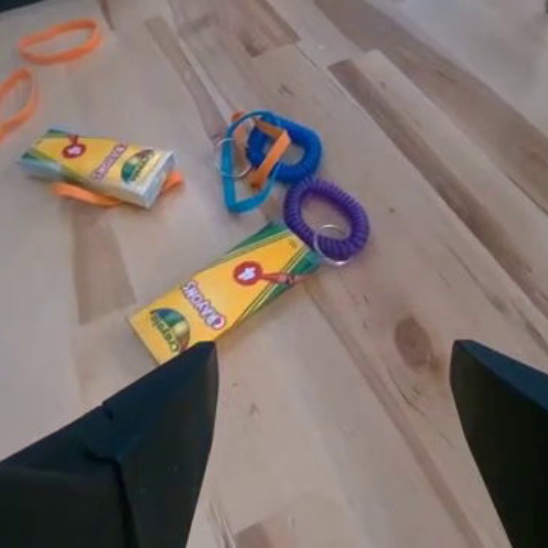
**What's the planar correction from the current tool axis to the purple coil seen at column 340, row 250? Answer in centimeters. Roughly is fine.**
1 right, then 3 down

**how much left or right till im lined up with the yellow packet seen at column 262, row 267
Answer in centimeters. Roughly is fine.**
3 left

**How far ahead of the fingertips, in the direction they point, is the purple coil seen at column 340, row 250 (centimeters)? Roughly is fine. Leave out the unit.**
16

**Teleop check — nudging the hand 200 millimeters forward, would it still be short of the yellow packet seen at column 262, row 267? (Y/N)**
N

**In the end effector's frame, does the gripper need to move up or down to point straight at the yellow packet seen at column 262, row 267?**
down

